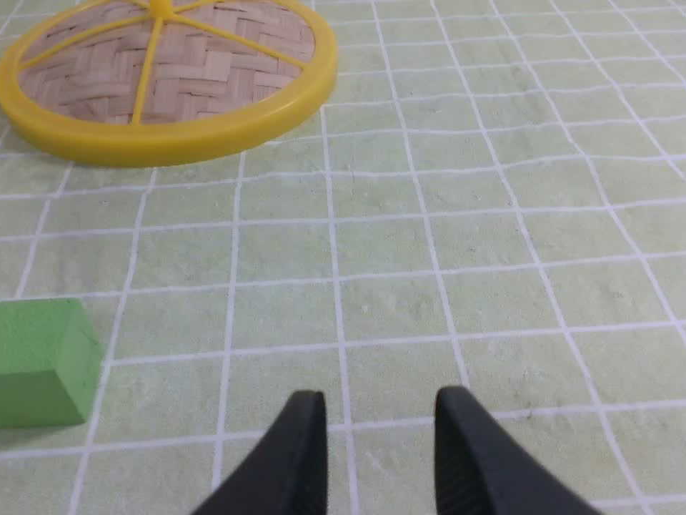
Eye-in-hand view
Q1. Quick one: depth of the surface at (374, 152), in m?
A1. 0.379 metres

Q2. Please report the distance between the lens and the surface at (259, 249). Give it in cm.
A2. 32.1 centimetres

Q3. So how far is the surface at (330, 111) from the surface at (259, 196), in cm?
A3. 9.3 centimetres

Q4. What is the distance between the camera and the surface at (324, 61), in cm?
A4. 43.1 centimetres

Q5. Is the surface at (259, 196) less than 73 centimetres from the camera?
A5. Yes

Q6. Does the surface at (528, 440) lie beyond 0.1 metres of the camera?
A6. Yes

